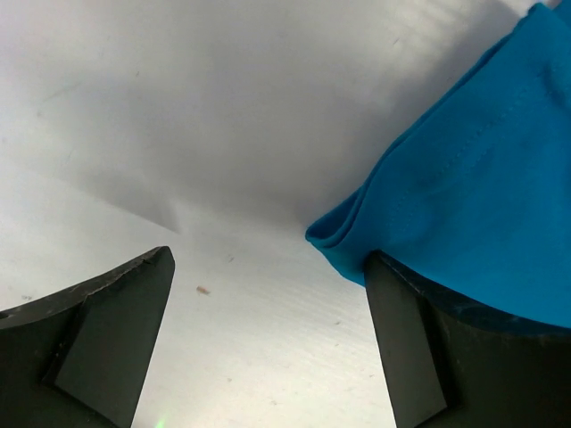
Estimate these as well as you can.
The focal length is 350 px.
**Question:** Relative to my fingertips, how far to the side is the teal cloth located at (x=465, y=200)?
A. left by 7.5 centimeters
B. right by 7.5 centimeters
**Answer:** B

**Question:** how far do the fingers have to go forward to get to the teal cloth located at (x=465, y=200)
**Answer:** 0.7 centimeters.

